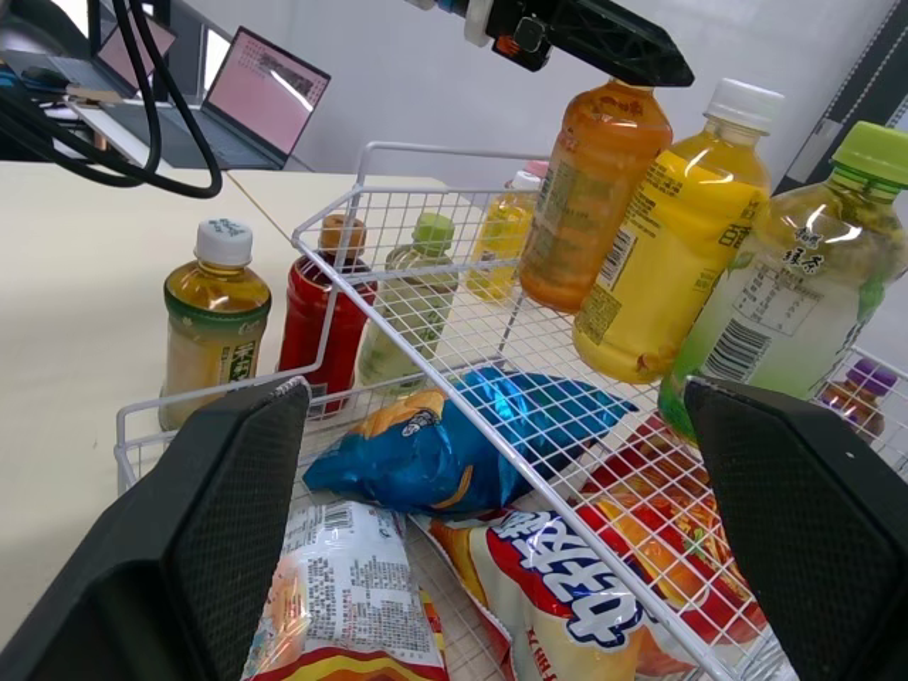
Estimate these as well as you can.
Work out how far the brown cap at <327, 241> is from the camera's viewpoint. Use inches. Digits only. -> 12.9
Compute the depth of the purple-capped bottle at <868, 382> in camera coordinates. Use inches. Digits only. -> 17.5
